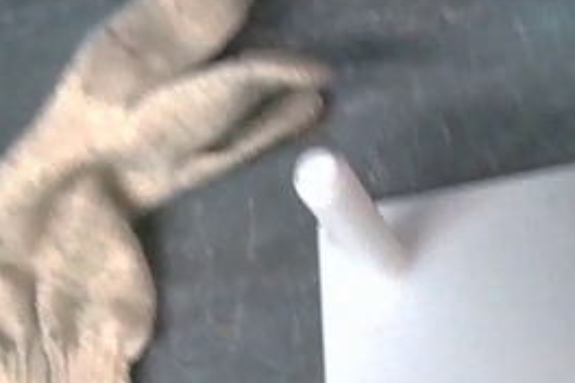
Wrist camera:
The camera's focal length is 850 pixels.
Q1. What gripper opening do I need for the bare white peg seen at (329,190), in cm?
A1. 1.3 centimetres

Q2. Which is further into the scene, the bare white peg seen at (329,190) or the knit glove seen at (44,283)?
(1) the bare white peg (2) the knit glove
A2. 2

